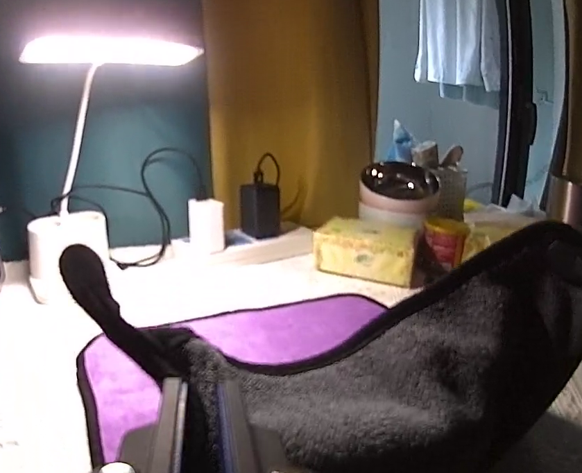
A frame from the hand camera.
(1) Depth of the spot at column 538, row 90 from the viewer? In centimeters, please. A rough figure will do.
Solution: About 116 centimeters
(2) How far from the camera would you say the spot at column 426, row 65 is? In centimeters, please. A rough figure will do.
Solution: About 199 centimeters
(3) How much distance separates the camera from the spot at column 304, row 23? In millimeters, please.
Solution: About 533 millimeters
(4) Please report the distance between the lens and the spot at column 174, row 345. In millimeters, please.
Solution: About 136 millimeters
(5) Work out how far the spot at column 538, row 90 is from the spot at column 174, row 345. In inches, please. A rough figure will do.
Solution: About 57 inches
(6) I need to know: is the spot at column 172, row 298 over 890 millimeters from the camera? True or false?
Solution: False
